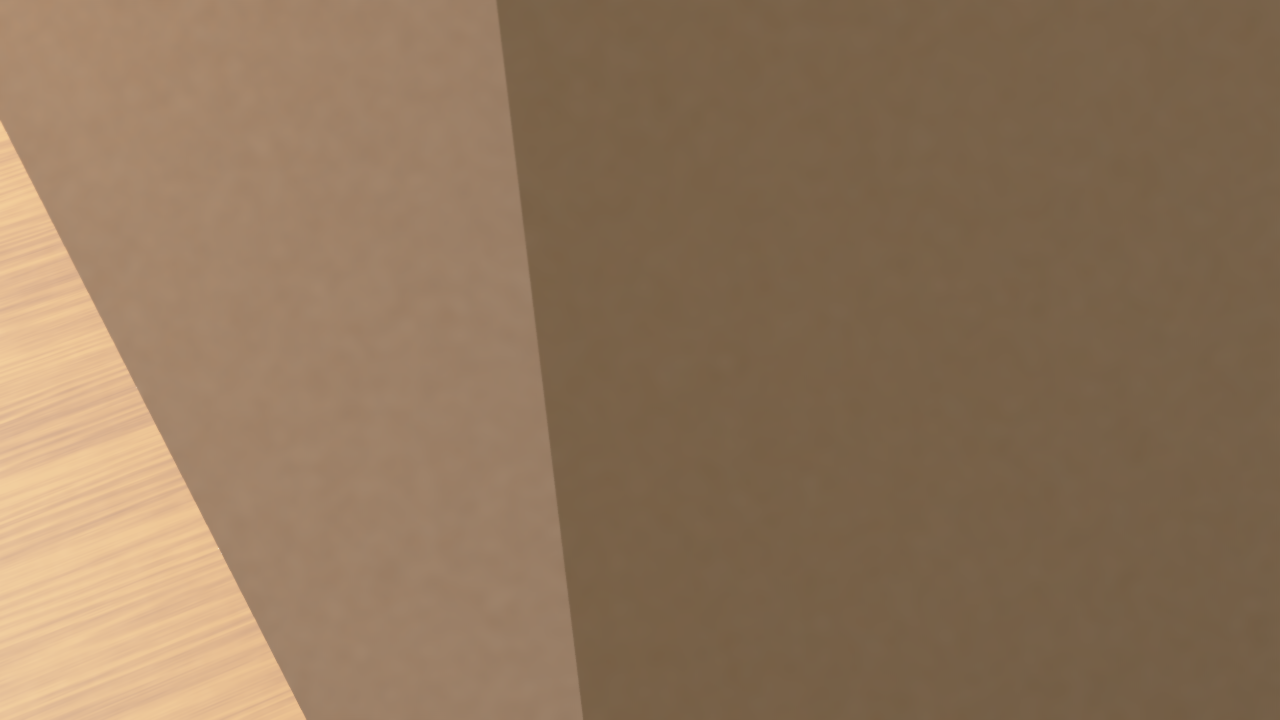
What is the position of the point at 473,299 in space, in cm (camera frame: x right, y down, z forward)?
(-1.3, -0.5, 20.1)

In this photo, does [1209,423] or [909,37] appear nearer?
[909,37]

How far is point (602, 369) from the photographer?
191 mm

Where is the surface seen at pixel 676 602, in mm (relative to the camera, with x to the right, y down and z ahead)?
(3, 19, 205)

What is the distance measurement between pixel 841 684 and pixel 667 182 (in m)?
0.053

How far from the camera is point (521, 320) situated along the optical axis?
0.190m

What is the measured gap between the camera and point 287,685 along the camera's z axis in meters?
0.359

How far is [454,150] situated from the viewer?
0.194 metres

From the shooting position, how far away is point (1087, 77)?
196 millimetres

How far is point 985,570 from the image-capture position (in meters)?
0.217

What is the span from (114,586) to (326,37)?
0.177 meters

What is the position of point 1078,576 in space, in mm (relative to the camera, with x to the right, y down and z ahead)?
(38, 19, 222)

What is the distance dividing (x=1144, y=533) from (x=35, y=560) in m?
0.214

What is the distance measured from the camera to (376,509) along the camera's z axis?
26.3cm

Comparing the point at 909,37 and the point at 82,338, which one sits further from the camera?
the point at 82,338

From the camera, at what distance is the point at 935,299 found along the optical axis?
201 millimetres

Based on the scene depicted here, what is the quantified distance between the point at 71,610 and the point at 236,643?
0.028 meters

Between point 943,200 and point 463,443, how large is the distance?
0.048 m

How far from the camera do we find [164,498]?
1.310 feet

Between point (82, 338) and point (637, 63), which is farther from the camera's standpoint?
point (82, 338)

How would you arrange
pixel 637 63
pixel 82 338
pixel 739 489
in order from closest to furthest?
pixel 637 63 → pixel 739 489 → pixel 82 338

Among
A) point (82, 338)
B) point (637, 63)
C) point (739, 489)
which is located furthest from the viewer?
point (82, 338)

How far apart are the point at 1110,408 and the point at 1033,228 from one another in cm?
2.1
